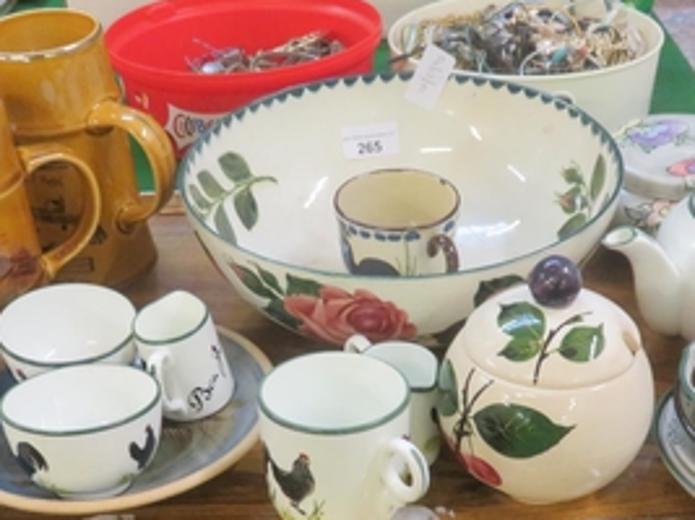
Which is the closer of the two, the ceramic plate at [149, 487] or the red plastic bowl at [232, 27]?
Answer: the ceramic plate
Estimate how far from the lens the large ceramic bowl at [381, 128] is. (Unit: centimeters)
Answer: 90.0 centimeters
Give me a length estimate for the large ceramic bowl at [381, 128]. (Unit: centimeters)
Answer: 25.8 centimeters
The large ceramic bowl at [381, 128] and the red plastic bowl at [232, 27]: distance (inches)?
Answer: 8.4 inches
